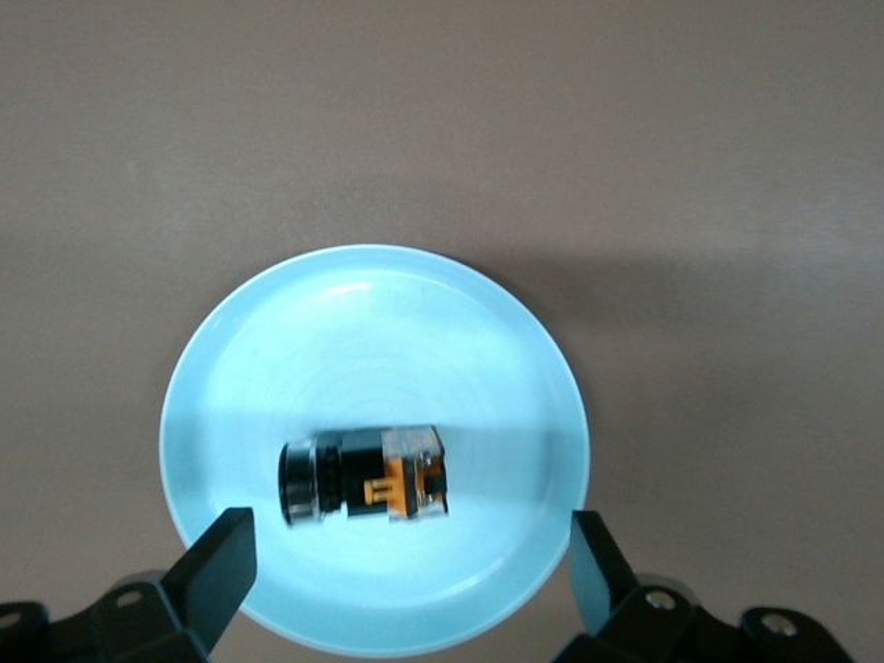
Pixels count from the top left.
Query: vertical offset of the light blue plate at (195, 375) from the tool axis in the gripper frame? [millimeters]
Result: 41 up
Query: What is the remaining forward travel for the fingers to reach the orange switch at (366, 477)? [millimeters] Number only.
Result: 52
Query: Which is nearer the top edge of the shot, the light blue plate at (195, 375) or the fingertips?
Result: the light blue plate at (195, 375)
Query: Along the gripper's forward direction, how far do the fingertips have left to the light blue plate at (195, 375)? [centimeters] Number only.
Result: 6.6
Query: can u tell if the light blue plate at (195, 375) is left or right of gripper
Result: left
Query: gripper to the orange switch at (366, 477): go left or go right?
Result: left
